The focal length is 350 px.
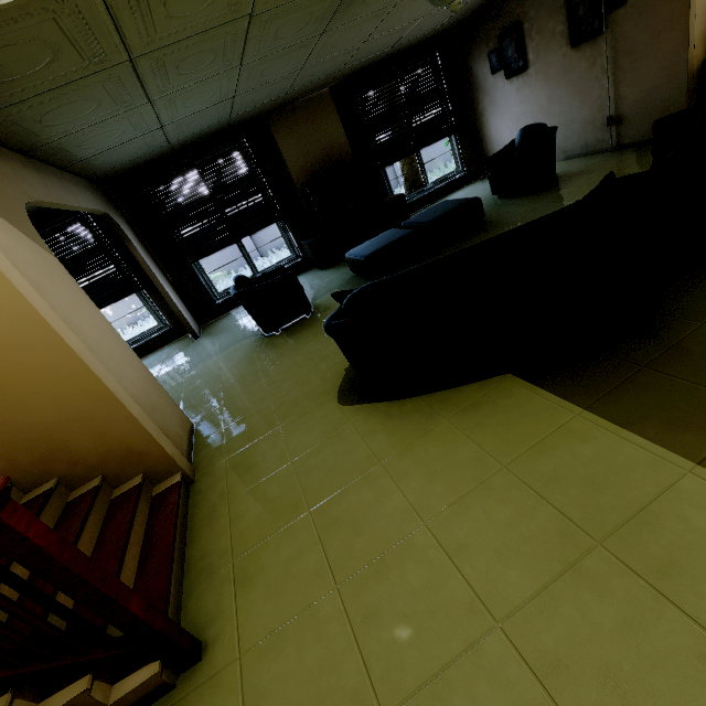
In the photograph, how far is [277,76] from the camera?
4.63 m

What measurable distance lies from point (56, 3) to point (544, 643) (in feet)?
11.8

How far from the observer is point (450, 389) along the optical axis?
2.47 metres

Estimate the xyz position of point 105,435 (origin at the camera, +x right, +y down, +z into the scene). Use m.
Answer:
(-1.70, 0.57, 2.43)

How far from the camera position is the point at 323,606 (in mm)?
1591

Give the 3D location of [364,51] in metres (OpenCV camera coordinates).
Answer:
(0.18, -4.62, 5.41)

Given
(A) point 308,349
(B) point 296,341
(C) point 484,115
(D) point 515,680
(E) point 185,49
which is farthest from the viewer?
(C) point 484,115

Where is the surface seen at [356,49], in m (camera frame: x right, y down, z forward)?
(0.06, -4.39, 5.10)

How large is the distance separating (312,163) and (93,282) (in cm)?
454

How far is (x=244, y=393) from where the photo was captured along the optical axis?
3758mm

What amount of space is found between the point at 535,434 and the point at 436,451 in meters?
0.54

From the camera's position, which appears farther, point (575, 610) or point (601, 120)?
point (601, 120)

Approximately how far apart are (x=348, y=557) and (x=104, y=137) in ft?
15.8

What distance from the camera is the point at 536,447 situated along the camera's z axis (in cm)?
183

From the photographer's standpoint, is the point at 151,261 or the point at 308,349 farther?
the point at 151,261

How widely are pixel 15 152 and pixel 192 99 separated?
1.81 meters

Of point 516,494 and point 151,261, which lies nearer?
point 516,494

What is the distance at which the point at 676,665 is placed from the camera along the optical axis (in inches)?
41.0

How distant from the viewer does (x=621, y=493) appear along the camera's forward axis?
4.87 feet

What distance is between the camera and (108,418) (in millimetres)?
2402

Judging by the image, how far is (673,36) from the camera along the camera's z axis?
4465 millimetres

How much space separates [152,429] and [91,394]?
478mm

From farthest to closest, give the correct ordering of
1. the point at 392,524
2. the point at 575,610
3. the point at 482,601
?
the point at 392,524
the point at 482,601
the point at 575,610
